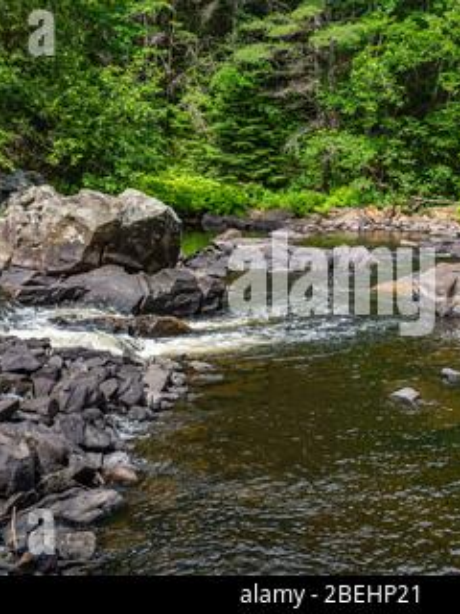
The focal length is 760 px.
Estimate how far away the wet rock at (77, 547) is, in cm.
667.2
